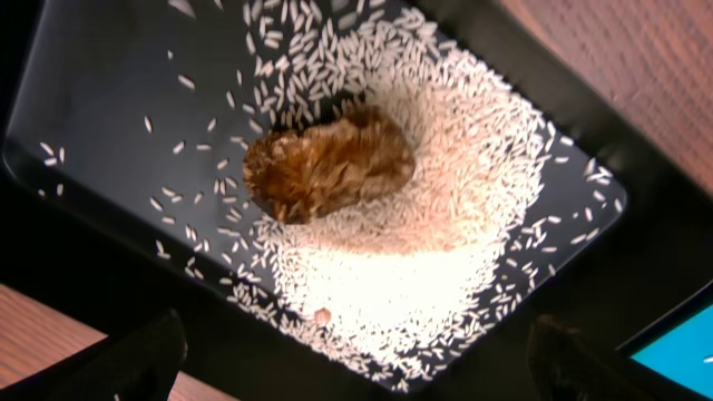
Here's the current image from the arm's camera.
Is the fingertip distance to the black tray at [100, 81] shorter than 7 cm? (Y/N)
N
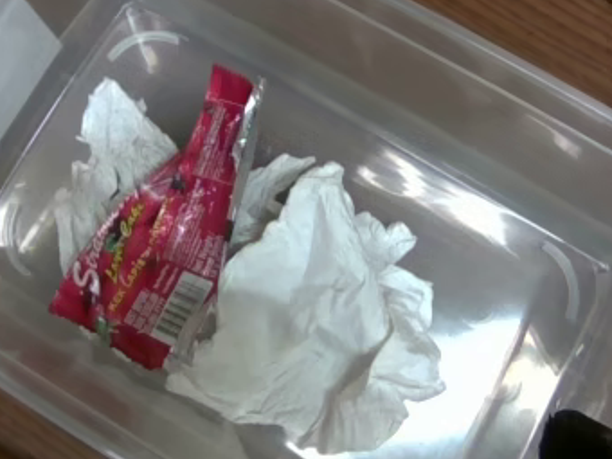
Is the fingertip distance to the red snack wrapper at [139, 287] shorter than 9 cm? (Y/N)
N
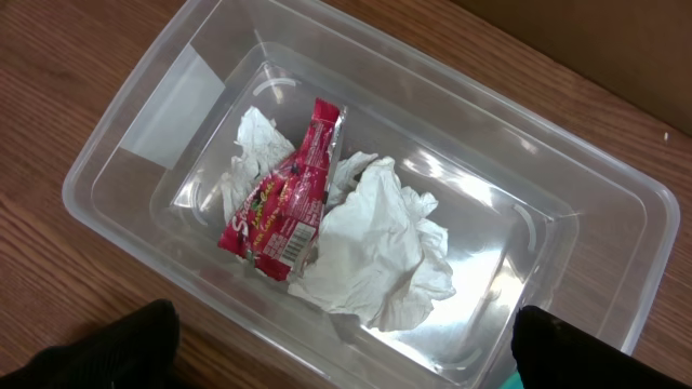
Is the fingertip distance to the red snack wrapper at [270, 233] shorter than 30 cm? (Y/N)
Y
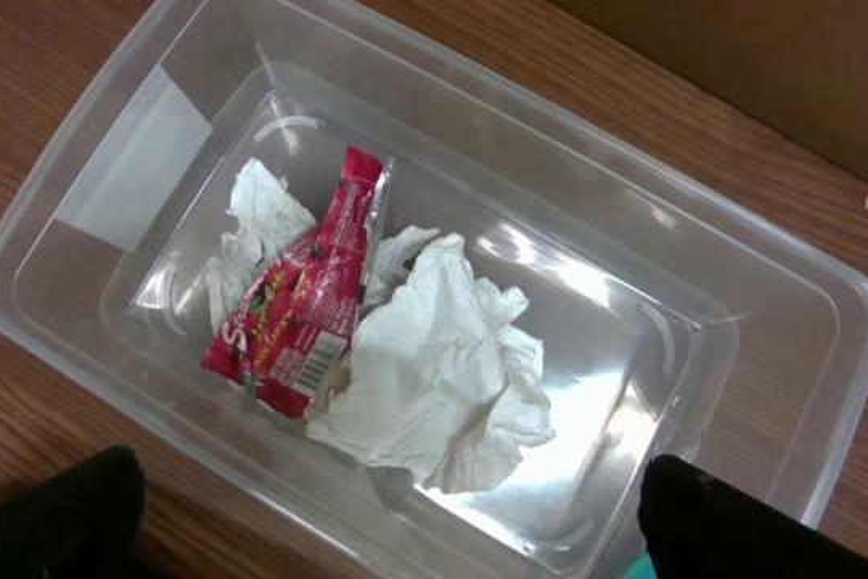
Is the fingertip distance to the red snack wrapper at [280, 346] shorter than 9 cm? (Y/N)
N
